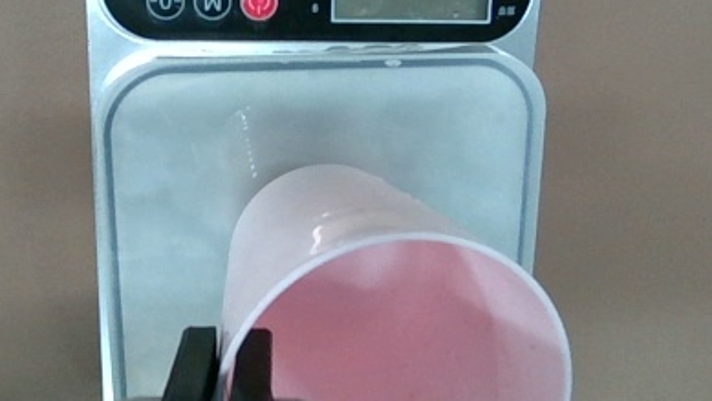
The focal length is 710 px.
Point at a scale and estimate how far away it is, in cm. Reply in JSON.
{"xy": [284, 24], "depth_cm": 22.6}
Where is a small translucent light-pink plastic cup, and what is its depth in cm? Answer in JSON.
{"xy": [405, 325], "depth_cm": 21.2}
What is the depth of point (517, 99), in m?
0.233
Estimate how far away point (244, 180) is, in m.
0.226
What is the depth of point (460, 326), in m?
0.197
